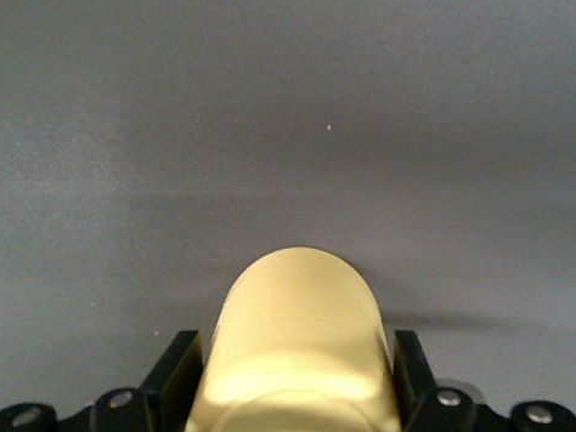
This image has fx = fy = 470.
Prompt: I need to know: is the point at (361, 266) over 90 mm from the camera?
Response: yes

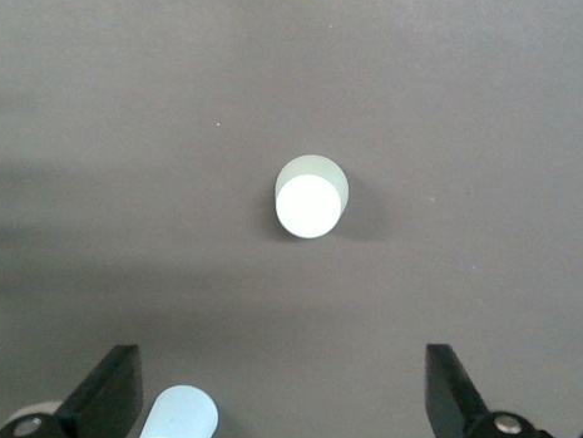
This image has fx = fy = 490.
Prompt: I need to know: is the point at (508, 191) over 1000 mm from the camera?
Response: no

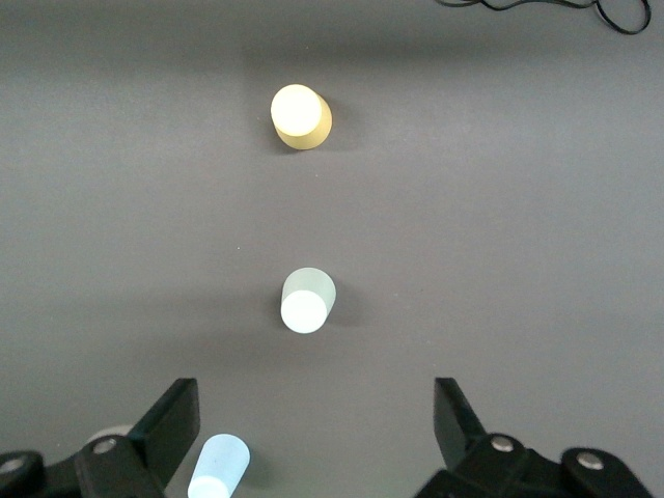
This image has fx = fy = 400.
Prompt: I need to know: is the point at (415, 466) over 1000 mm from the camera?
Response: no

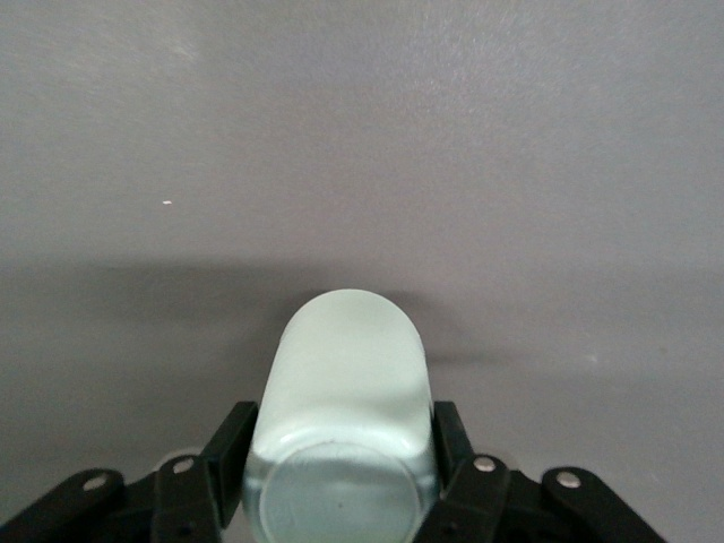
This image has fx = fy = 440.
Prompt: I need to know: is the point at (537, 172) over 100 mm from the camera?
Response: yes

